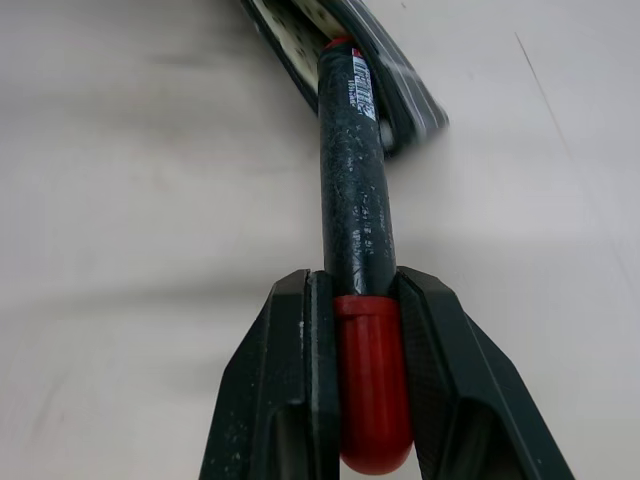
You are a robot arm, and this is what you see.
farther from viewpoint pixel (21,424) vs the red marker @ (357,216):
pixel (21,424)
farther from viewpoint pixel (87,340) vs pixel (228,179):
pixel (228,179)
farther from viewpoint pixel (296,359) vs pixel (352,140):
pixel (352,140)
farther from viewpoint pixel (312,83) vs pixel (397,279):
pixel (312,83)
